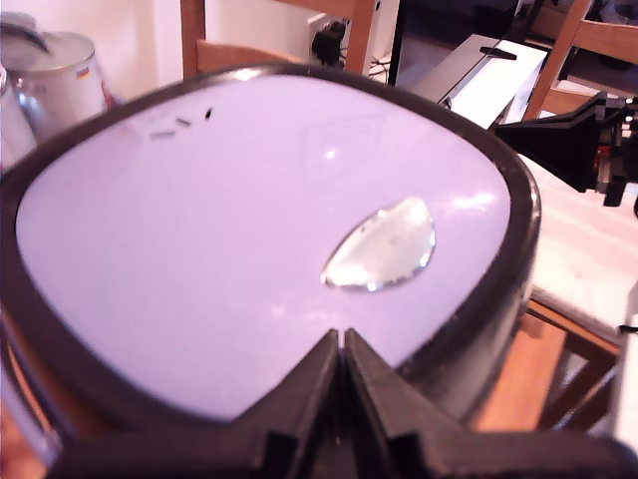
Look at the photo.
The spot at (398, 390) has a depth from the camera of 92 millimetres.
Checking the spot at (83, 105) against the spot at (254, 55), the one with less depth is the spot at (83, 105).
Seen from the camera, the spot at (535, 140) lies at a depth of 343 millimetres.
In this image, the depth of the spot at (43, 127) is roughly 494 millimetres.
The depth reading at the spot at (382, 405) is 87 millimetres.
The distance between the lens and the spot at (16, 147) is 468 millimetres.
